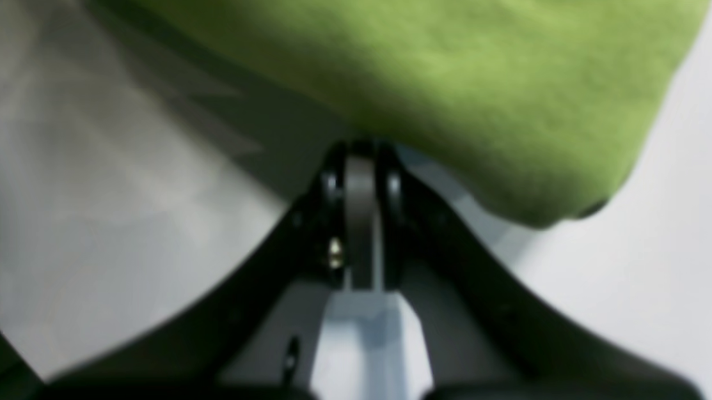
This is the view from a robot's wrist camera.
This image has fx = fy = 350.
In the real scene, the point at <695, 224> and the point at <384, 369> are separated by 144mm, point to point.
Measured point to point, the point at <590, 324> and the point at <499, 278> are 113mm apart.
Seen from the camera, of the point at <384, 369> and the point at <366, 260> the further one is the point at <384, 369>.
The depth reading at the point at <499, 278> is 64mm.
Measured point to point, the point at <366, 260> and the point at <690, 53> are 156mm apart.
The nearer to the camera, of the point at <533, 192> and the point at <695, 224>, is the point at <533, 192>.
